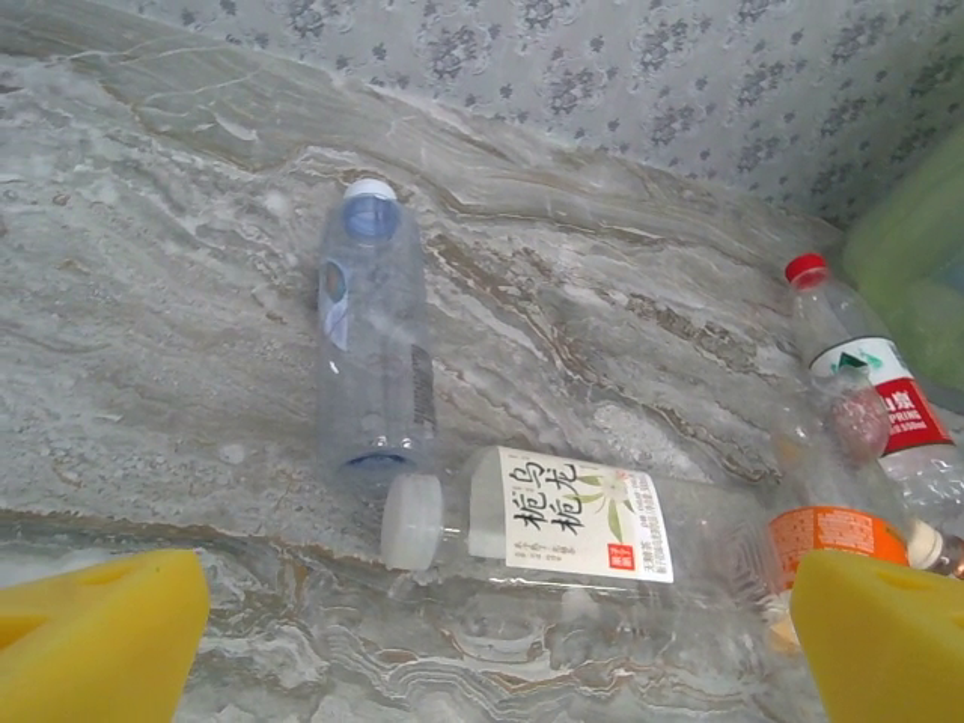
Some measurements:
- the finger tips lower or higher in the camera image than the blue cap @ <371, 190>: Lower
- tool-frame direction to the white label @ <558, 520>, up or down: Down
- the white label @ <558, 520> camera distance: 255 millimeters
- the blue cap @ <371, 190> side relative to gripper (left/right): Left
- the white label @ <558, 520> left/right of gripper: Right
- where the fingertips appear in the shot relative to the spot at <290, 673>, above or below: Above
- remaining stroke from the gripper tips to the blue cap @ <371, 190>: 277 millimeters
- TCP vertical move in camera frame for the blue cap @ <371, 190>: Up
